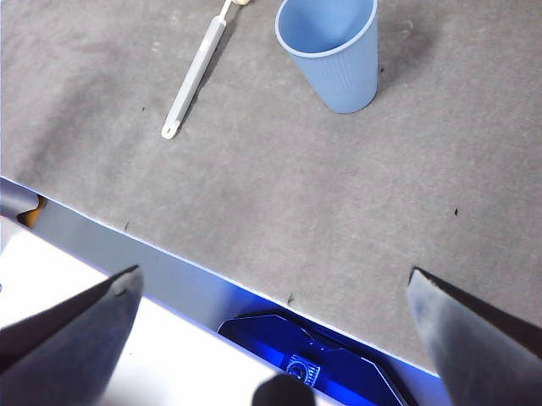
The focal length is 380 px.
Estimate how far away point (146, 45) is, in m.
0.54
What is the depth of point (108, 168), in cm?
48.5
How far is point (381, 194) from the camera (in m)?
0.35
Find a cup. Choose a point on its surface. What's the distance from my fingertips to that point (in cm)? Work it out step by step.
Where the fingertips would meet: pixel (277, 275), depth ≈ 13.4 cm
Cup: pixel (328, 35), depth ≈ 37.0 cm
Ahead = object depth - fingertip depth = 37.0 - 13.4 = 23.6 cm
Right of the fingertips ≈ 4.9 cm
Down from the fingertips ≈ -18.6 cm
Straight-line distance = √(ahead² + right² + down²) = √(23.6² + 4.9² + (-18.6)²) = 30.4 cm
